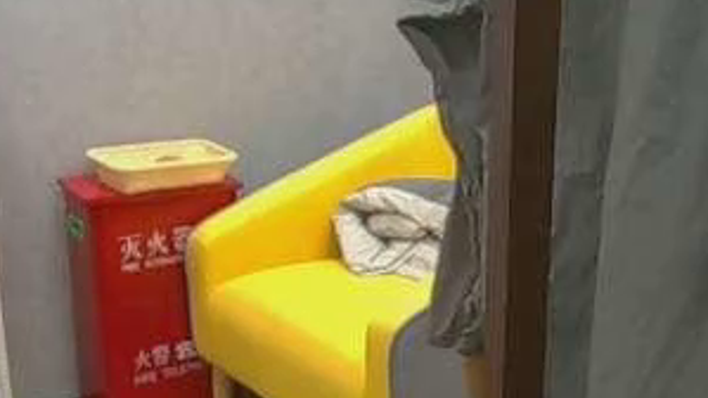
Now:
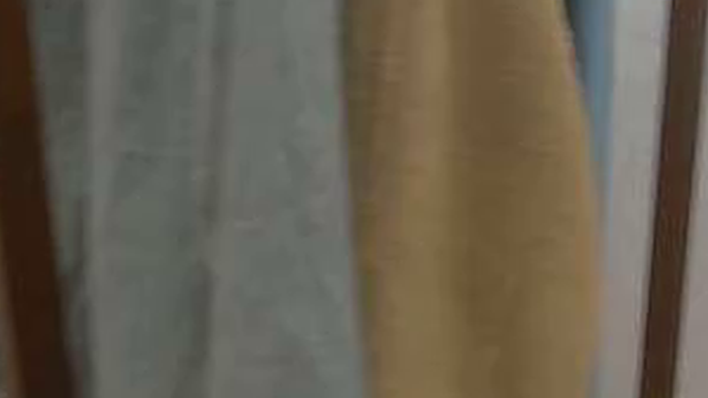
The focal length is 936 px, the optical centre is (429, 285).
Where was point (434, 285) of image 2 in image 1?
out of view
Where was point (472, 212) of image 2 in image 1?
out of view
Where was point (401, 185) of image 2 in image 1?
out of view
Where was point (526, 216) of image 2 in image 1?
out of view
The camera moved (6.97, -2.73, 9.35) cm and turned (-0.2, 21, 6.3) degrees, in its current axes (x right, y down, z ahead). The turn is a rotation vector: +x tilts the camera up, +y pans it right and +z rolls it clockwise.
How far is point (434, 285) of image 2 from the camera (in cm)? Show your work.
In image 1: out of view, so can't triangulate
Depth ≈ 46.2 cm
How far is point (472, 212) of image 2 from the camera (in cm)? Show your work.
In image 1: out of view, so can't triangulate
Depth ≈ 46.5 cm
